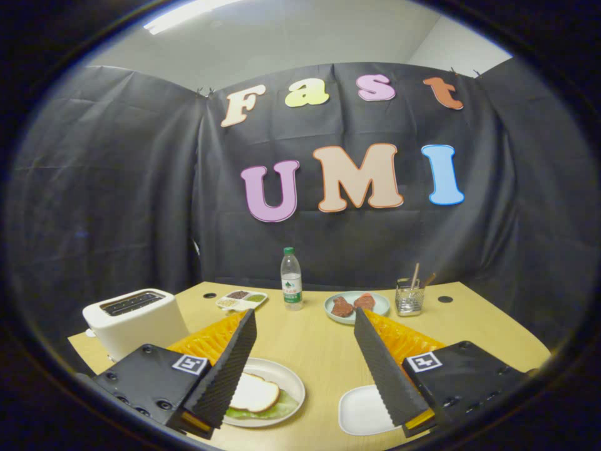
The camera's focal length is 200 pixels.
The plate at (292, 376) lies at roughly 27 cm from the camera.
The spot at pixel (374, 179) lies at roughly 84 cm from the camera.
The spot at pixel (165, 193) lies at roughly 90 cm from the camera.
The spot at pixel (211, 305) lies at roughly 65 cm from the camera.
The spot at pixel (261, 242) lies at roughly 103 cm from the camera.
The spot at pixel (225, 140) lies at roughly 109 cm from the camera.
